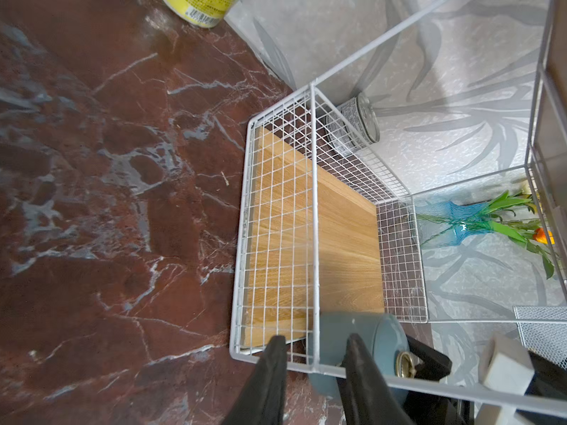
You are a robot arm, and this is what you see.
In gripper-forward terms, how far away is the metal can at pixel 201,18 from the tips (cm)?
19.1 cm.
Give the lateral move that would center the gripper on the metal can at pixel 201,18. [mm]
Left: 99 mm.
